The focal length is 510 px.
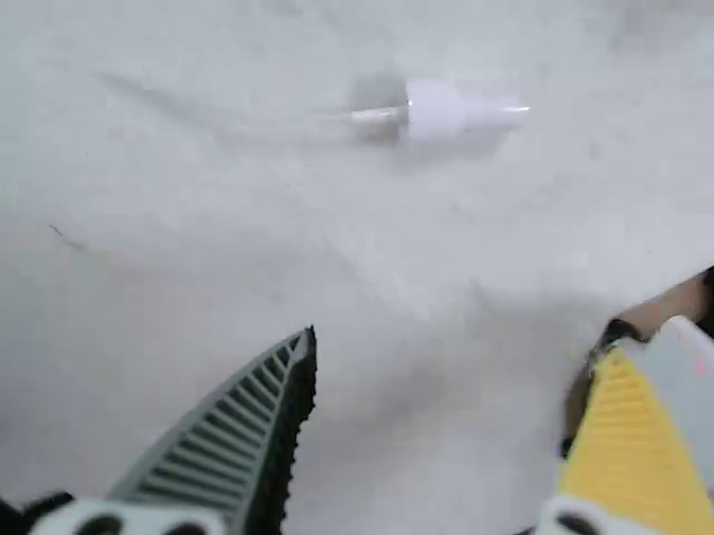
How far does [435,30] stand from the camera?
16.8 centimetres

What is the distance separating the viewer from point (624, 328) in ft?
0.713

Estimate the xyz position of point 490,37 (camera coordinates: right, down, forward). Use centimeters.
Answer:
(4.8, -7.5, 17.0)

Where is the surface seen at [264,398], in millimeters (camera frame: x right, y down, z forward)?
(-17, 28, 104)

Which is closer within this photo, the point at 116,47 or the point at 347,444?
the point at 116,47

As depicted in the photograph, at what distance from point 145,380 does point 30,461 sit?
7.3 centimetres

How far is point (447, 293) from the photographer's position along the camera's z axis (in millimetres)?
210

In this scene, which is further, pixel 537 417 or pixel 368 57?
pixel 537 417

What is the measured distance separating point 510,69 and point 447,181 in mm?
43

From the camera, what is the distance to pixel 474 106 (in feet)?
0.591

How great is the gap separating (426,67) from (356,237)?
0.215 ft

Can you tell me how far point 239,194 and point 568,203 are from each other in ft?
0.414

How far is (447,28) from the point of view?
6.62 inches

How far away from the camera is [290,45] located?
6.50 inches

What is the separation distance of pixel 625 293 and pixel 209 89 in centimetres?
18.5

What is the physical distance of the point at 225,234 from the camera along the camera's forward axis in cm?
19.1

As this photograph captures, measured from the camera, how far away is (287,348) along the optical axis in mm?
120

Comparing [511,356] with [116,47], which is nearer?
[116,47]

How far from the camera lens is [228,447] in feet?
0.298

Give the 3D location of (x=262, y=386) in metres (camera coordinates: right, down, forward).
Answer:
(-0.018, 0.026, 0.106)

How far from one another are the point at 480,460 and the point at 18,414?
0.212m
